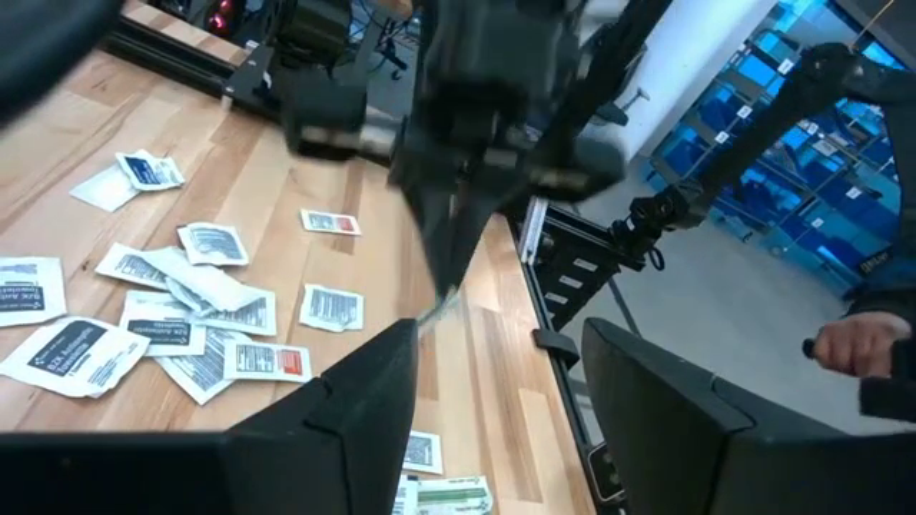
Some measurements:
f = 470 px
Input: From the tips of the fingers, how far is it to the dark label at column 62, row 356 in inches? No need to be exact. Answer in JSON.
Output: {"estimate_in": 12}
